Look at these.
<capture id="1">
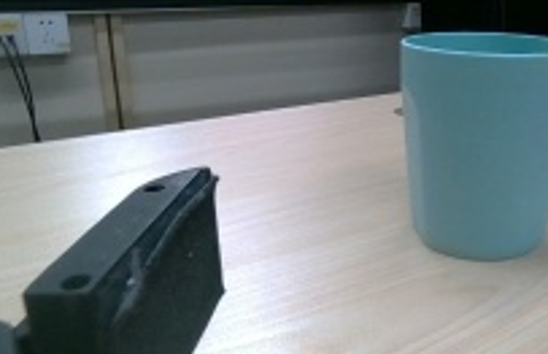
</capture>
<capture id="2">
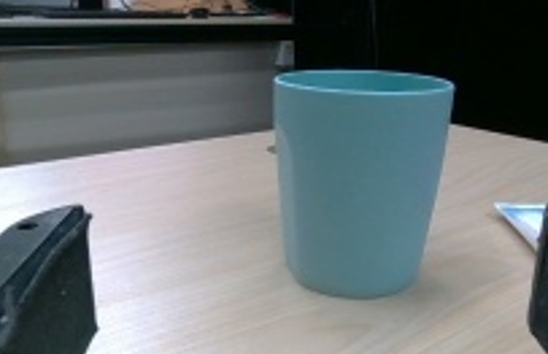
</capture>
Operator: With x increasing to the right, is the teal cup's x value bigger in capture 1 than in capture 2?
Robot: yes
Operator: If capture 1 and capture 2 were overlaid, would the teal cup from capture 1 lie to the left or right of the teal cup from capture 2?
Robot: right
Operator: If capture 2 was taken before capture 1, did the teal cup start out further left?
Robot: yes
